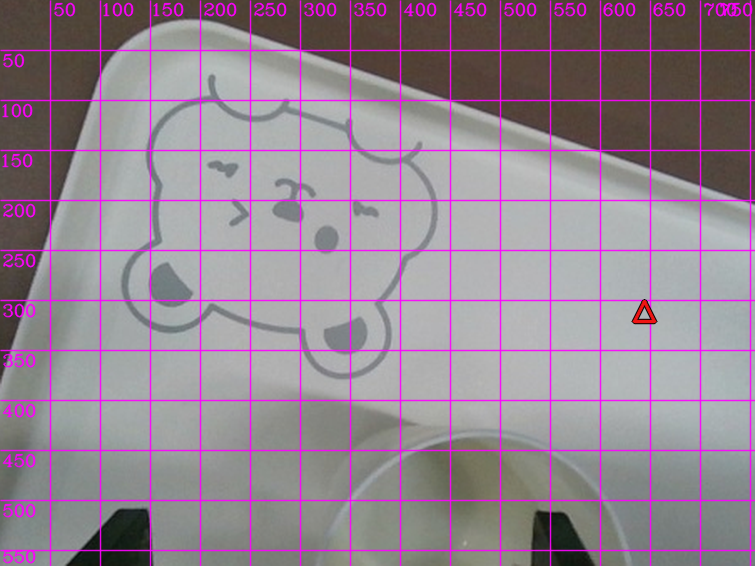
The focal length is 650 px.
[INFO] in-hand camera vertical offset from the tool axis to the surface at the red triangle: up 2.0 in
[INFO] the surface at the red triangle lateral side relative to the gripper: right
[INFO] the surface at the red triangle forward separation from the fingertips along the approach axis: 3.4 in
